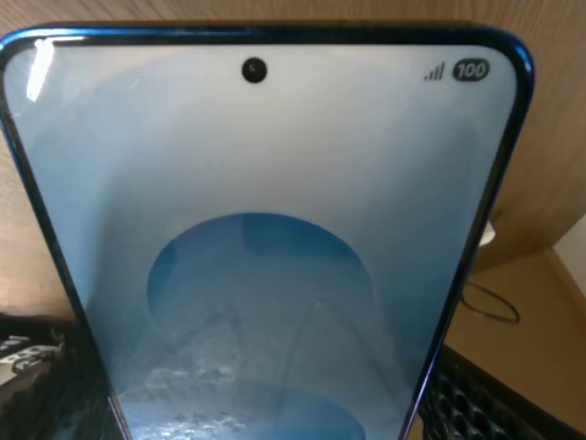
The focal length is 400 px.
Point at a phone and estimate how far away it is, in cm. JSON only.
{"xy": [261, 165], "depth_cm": 6.2}
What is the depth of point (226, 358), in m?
0.085
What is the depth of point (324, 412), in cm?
9.4
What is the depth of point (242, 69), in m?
0.055
